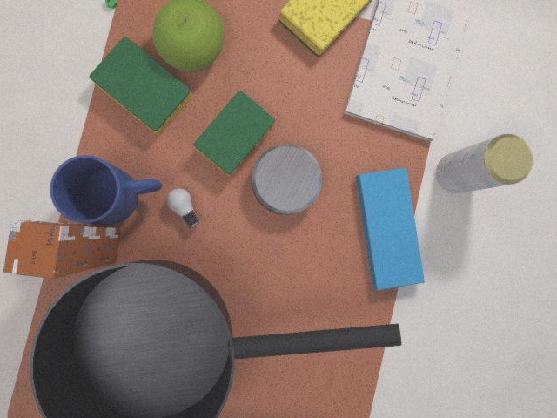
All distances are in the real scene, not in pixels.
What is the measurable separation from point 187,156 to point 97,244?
0.17m

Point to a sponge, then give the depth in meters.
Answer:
(234, 133), 0.593 meters

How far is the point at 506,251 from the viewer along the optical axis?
2.144ft

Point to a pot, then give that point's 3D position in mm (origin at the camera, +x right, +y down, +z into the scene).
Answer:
[156,345], at (-148, 165, 604)

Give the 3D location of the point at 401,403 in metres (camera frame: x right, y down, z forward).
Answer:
(0.156, 0.246, 0.633)

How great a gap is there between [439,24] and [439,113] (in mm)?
115

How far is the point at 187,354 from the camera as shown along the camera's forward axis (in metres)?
0.61

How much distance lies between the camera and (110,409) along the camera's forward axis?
59.2 centimetres

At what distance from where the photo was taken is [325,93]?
64.0 centimetres

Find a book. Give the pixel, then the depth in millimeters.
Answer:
(407,65), 637 millimeters

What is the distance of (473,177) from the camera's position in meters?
0.55

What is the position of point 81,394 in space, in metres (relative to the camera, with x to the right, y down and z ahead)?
(-0.227, 0.214, 0.571)

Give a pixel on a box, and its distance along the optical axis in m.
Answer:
(59,248), 0.403 m

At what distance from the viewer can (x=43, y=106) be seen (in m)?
0.61

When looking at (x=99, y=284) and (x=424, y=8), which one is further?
(x=424, y=8)

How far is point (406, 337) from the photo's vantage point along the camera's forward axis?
63.7 centimetres

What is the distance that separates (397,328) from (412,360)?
173mm

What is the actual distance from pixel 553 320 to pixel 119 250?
1.852 feet

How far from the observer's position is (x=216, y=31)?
1.863ft

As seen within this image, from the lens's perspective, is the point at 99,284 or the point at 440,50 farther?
the point at 440,50
